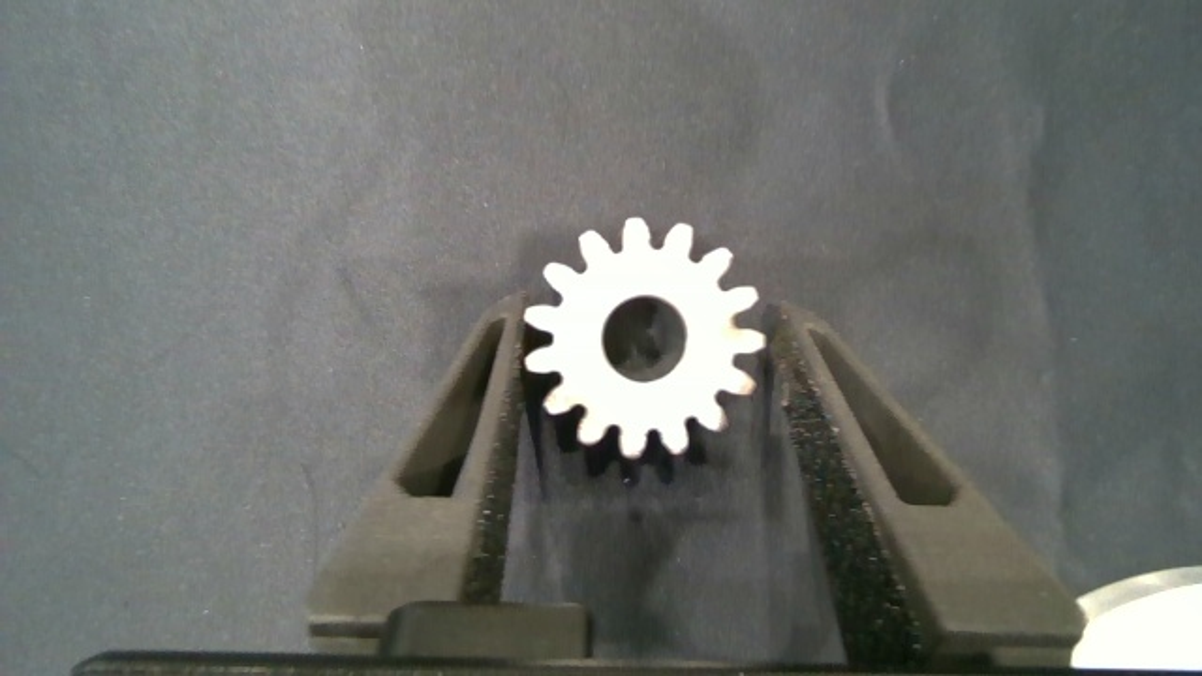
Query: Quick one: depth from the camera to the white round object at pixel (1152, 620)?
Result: 135 mm
